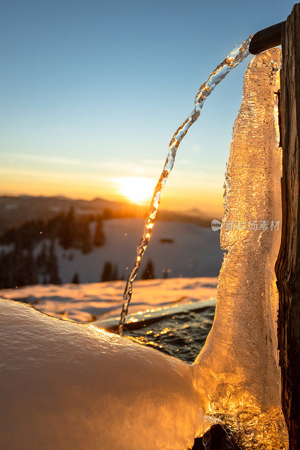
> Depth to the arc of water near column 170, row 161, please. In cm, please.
71 cm.
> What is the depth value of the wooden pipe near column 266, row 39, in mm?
532 mm.
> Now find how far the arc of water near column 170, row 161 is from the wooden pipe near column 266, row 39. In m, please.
0.27 m.
